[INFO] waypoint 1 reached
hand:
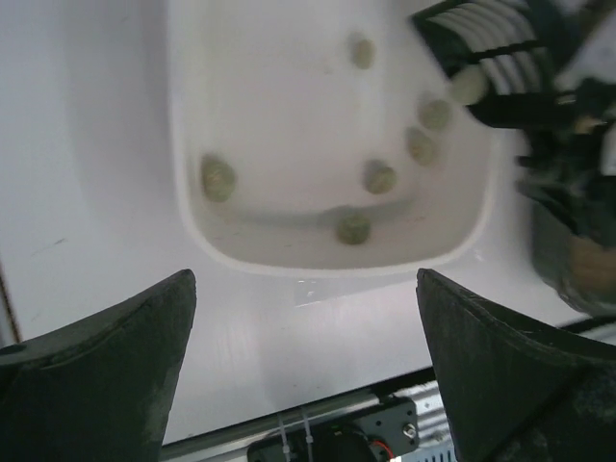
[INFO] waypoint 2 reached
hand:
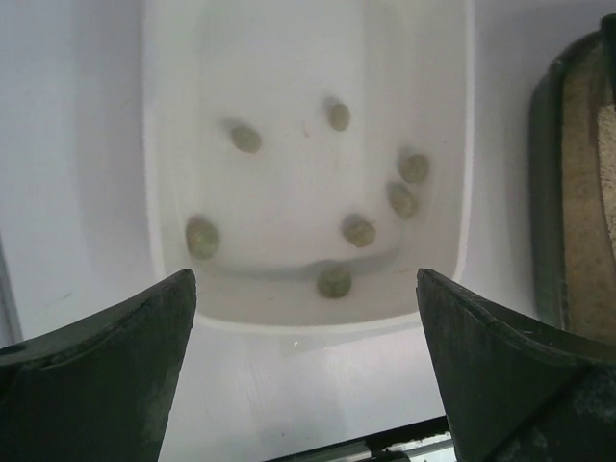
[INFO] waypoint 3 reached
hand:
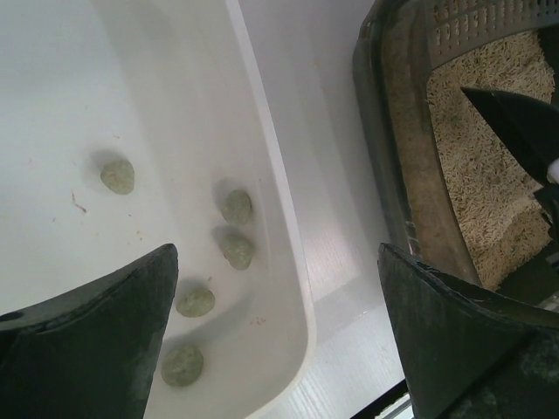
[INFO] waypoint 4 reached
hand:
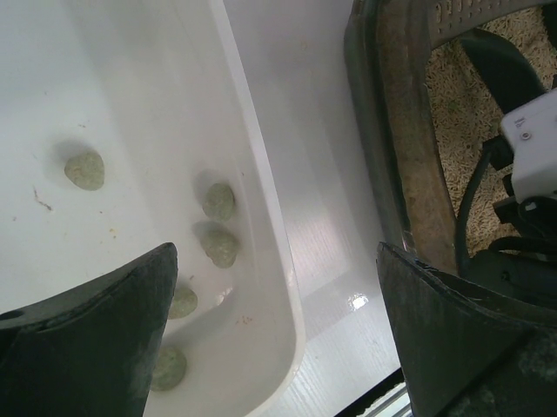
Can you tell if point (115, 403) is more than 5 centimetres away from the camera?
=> yes
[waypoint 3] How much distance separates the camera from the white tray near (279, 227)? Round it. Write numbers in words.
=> twenty-five centimetres
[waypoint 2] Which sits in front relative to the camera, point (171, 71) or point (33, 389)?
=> point (33, 389)
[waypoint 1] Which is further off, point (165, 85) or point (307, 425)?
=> point (307, 425)
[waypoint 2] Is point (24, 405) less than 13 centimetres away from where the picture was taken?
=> yes
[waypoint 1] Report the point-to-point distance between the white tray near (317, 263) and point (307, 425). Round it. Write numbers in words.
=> twenty-one centimetres
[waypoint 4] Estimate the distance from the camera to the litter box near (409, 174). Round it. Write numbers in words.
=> twenty-five centimetres
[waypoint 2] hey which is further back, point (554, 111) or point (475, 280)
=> point (475, 280)
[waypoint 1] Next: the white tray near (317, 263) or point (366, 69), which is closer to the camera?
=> the white tray near (317, 263)
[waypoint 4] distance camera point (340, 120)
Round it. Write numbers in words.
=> thirty centimetres
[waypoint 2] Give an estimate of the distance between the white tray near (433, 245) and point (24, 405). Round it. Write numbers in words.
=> thirty-six centimetres
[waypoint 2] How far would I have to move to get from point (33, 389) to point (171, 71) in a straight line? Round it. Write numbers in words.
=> thirty-six centimetres
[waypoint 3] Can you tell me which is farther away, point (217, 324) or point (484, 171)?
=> point (484, 171)
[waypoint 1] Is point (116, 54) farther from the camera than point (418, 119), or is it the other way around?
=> point (418, 119)
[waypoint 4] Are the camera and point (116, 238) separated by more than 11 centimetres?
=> yes
